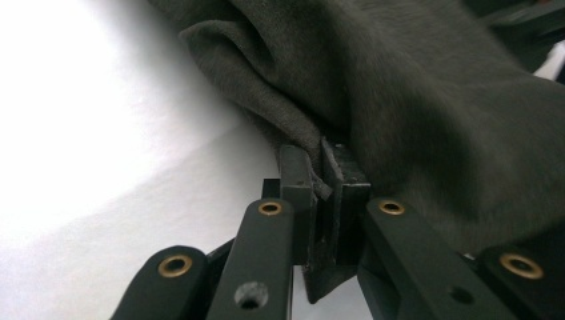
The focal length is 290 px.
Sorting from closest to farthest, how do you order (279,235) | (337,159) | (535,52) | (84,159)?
(279,235), (337,159), (84,159), (535,52)

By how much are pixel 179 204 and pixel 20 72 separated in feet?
0.318

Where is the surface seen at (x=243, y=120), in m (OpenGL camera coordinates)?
(-0.022, 0.022, -0.162)

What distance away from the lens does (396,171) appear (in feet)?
0.331

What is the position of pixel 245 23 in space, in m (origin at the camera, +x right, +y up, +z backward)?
(-0.015, 0.056, -0.118)

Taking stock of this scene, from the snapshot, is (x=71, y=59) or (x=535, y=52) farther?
(x=535, y=52)

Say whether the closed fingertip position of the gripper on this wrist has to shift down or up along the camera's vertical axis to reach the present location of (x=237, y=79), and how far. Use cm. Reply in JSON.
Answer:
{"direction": "up", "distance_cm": 3.3}

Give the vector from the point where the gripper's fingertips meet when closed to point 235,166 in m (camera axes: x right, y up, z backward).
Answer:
(-0.034, -0.001, -0.038)

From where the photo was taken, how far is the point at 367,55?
0.095 meters

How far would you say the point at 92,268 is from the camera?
0.370 ft

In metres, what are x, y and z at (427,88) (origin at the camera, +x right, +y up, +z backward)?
(0.048, 0.024, -0.096)

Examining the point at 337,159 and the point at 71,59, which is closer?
the point at 337,159

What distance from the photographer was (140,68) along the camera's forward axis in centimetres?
15.4

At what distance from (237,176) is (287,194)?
0.072 m

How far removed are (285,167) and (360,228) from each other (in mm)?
28

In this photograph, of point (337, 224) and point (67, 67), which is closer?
point (337, 224)

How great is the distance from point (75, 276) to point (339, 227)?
4.05 inches

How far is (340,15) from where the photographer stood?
0.095 meters

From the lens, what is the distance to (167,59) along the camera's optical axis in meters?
0.162

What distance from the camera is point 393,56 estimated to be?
0.096 m

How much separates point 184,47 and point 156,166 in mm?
76

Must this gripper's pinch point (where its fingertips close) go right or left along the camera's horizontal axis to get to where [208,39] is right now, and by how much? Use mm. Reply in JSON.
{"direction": "left", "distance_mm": 40}

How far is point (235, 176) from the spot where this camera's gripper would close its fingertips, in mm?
49

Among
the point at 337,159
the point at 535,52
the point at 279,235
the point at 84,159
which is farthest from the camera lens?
the point at 535,52

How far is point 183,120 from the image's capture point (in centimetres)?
15.0

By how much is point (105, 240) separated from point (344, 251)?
97 millimetres

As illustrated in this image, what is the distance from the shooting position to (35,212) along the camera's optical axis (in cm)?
11.4
